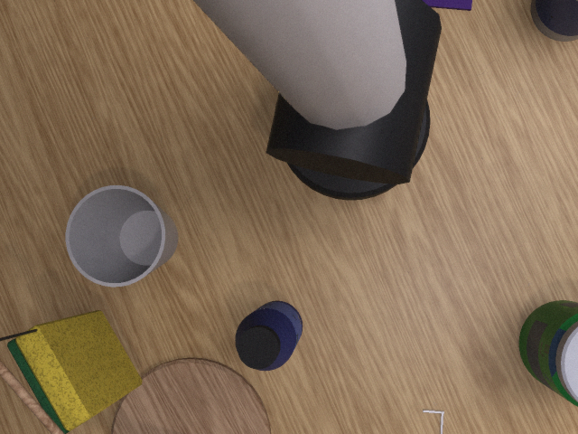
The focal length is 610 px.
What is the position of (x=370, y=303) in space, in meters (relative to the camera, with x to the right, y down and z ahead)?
(0.076, 0.080, 0.562)

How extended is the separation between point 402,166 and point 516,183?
19.9 cm

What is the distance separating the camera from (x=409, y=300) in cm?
55.9

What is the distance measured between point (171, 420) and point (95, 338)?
118mm

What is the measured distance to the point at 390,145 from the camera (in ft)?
1.298

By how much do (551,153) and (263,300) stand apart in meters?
0.299

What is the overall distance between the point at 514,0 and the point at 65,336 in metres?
0.487

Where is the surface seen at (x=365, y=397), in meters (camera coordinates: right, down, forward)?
(0.070, 0.165, 0.558)

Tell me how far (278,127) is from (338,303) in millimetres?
211

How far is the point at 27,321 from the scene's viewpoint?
0.590 metres

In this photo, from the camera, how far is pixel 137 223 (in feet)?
1.908

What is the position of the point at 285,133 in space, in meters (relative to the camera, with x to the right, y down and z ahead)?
(-0.002, -0.056, 0.407)

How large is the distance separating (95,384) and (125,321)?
0.132m

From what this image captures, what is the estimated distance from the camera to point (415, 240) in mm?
561

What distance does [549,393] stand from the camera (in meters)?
0.543

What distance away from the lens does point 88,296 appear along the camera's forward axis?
1.923 ft

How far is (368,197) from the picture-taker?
1.826 ft

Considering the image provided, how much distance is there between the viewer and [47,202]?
595mm
